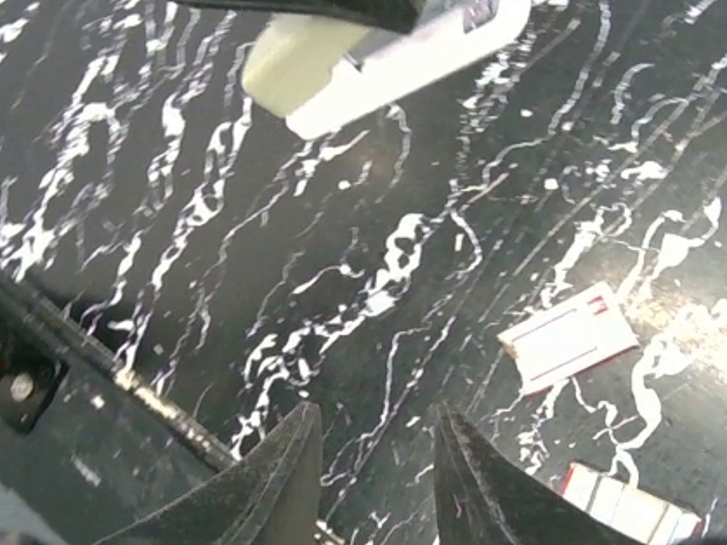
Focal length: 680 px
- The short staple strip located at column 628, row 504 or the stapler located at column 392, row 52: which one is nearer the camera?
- the stapler
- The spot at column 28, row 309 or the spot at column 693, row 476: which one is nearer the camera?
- the spot at column 693, row 476
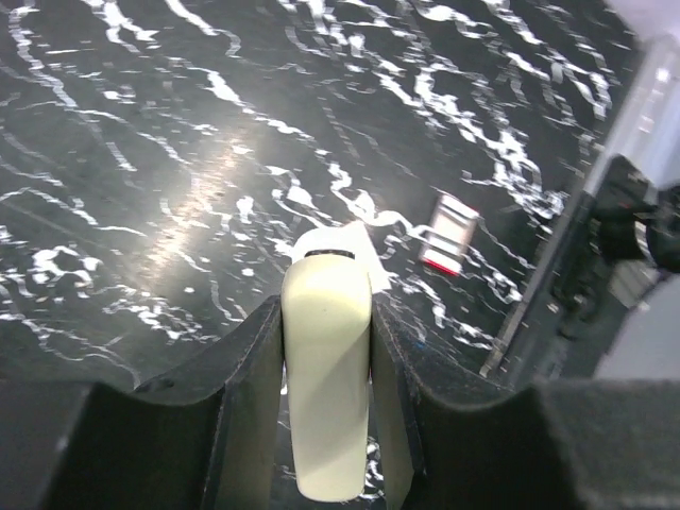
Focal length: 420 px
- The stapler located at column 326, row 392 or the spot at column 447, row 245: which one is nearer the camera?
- the stapler located at column 326, row 392
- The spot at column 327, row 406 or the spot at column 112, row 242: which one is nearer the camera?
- the spot at column 327, row 406
